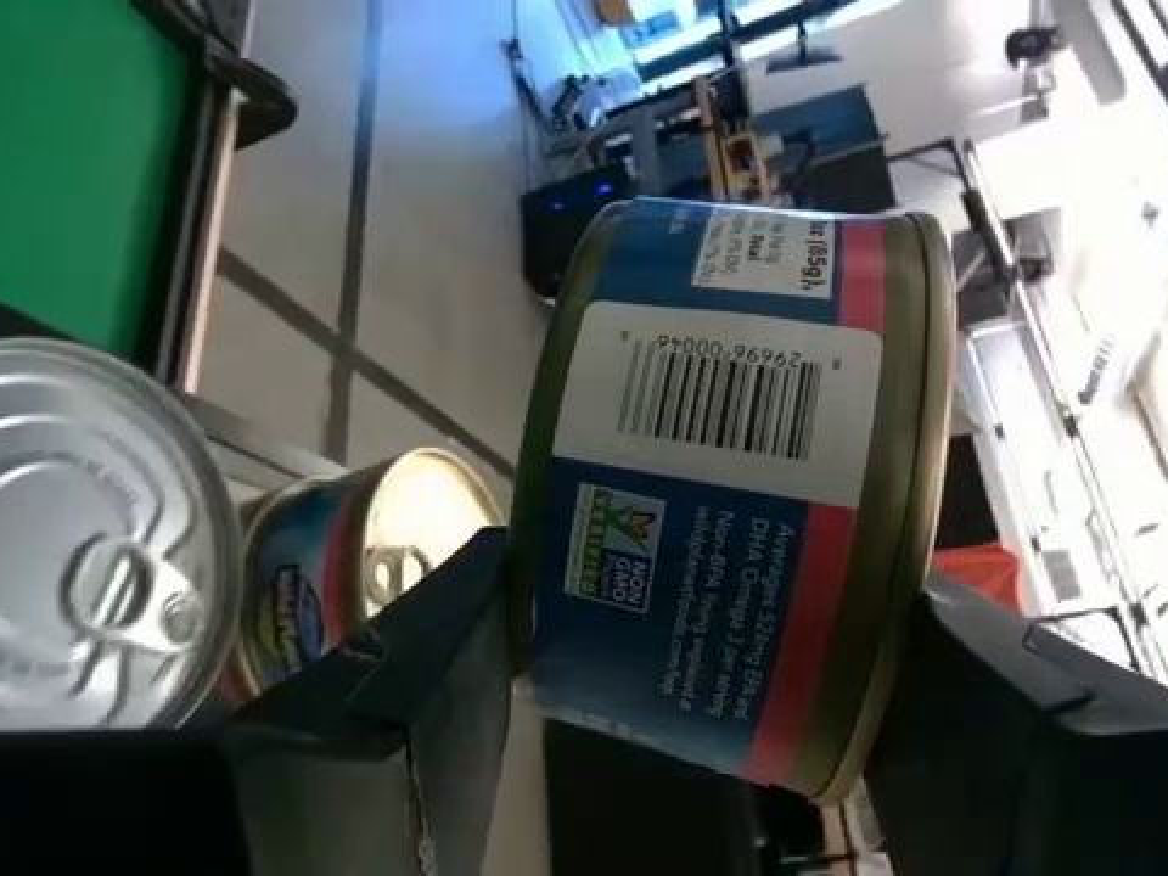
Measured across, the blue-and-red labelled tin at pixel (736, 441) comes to 4.5 centimeters.
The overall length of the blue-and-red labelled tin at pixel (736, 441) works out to 6.9 centimeters.
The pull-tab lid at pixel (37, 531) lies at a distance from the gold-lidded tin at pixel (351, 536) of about 7.4 centimeters.
